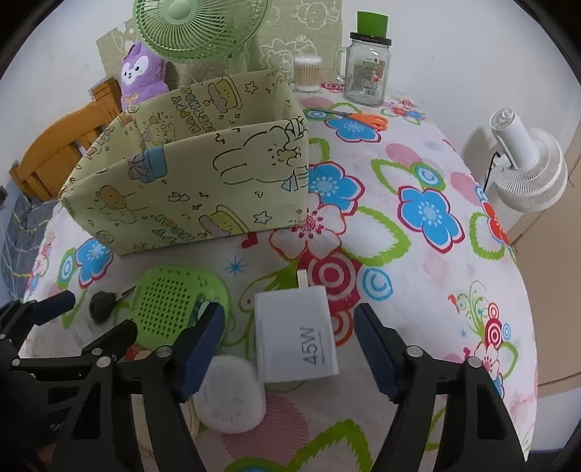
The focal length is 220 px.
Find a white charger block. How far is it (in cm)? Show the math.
Location: (295, 340)
Edges: (256, 333), (331, 322)
Apparent size = sqrt((331 - 256)**2 + (333 - 322)**2) = 76 px
Physical size ~ 4.4 cm
Distance = focal length * physical size / apparent size = 220 * 4.4 / 76 = 12.7 cm
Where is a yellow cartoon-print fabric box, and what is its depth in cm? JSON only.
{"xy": [208, 159], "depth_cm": 11.3}
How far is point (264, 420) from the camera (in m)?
0.11
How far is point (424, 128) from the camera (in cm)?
29.1
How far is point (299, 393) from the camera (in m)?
0.12
